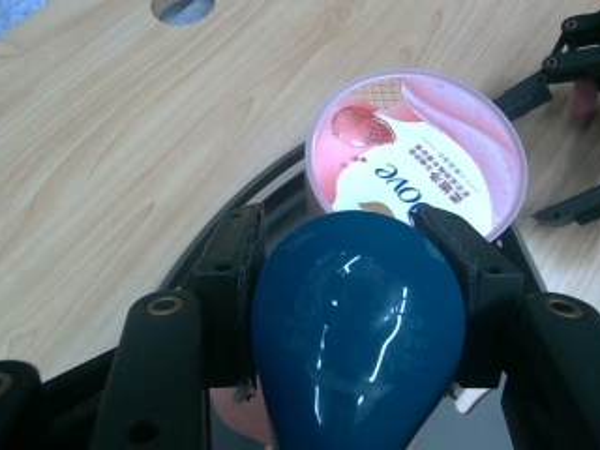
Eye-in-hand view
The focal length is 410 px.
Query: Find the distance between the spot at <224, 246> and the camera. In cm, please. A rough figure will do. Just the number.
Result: 9
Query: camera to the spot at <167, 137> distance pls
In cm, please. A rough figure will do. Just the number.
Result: 27
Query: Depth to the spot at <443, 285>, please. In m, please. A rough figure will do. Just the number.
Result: 0.08
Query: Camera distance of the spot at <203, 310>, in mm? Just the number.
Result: 77
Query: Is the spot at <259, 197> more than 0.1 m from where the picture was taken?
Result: Yes
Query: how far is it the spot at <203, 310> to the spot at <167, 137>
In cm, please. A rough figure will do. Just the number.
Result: 22
